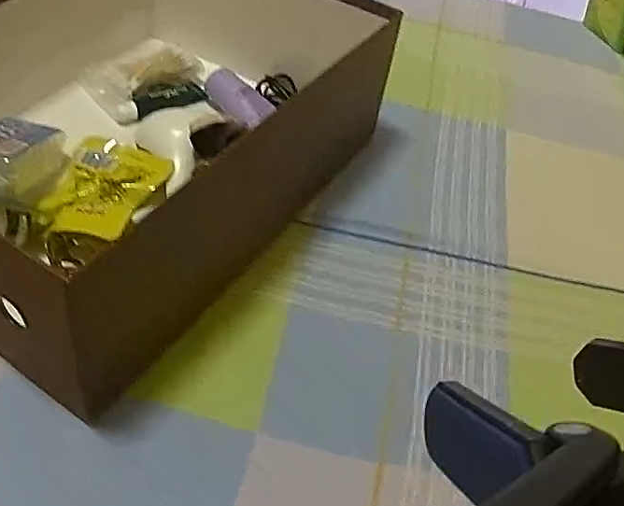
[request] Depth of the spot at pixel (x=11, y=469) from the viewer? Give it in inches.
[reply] About 13.0 in.
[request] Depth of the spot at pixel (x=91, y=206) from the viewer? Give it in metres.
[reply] About 0.442 m.
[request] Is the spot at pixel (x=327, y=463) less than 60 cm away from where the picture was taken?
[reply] Yes.
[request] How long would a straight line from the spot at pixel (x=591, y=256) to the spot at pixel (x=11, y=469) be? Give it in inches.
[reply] They're about 17.2 in apart.
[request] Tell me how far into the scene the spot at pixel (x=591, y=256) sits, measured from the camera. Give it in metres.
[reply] I'd say 0.520 m.
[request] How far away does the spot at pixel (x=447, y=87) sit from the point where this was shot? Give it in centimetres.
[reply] It's roughly 65.6 cm from the lens.
